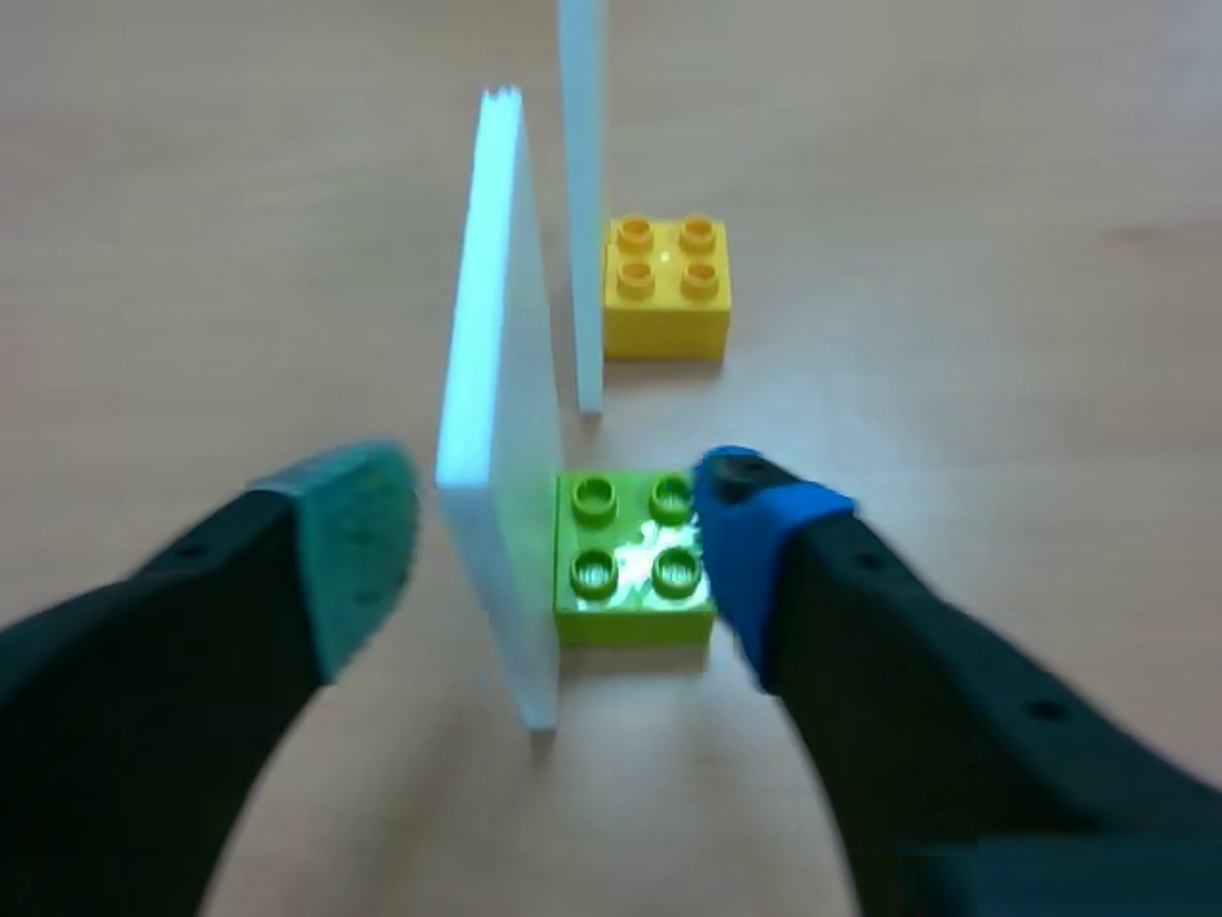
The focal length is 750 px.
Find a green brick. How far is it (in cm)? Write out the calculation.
Position in the image: (634, 558)
Opposite edges: (635, 470), (635, 646)
Span in the image = 646 - 470 = 176 px
Real span ~ 3.9 cm
Distance from the camera = focal length * real span / span in the image = 750 * 3.9 / 176 = 16.6 cm
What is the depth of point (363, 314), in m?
0.217
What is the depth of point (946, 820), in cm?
5.7
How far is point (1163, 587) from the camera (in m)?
0.166
